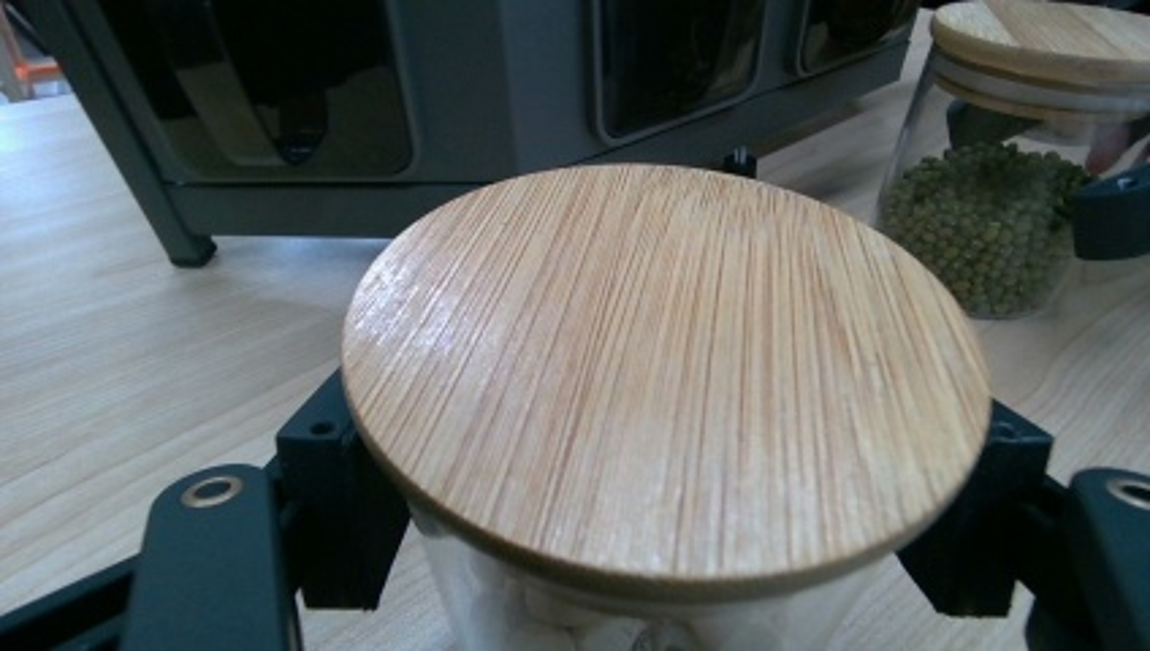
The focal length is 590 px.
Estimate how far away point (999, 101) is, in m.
0.142
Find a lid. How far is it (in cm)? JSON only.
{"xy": [665, 372], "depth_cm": 5.5}
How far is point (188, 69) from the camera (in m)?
0.134
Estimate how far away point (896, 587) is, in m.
0.106
